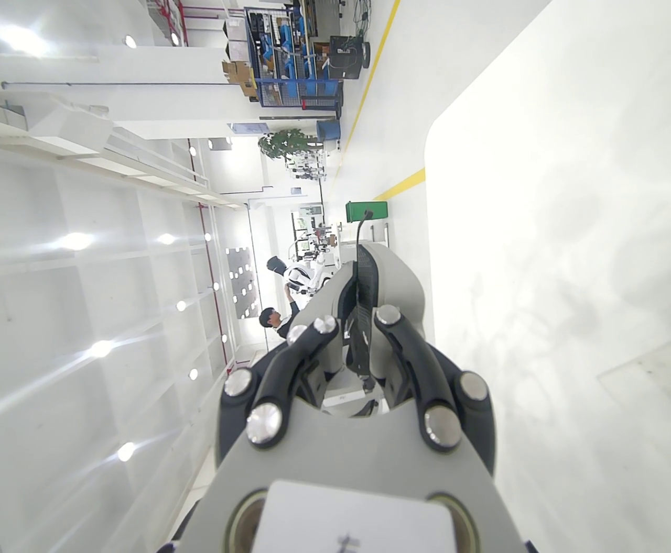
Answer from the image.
Tell me how much more distant pixel (331, 167) is than pixel (103, 430). Answer in m.

2.20 m

How far does pixel (103, 430) sit from pixel (561, 510)? Answer in m.

6.21 m

Is the separation between pixel (561, 510) and the camera under 0.2 m? Answer yes or no.

No

Pixel (279, 63) — depth? Answer in m.

3.93 m

Guess how far pixel (104, 317) is from the lens. Answer in m.

4.10 m

how far is it pixel (331, 167) to pixel (104, 317)
Answer in m.

5.44 m

how far pixel (279, 63) from pixel (361, 58)
Answer in m.

1.84 m

